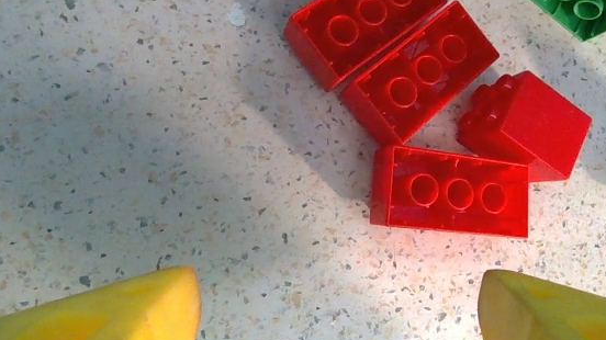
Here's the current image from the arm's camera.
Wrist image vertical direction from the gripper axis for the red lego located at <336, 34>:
up
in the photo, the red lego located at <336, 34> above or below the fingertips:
above
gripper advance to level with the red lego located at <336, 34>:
105 mm
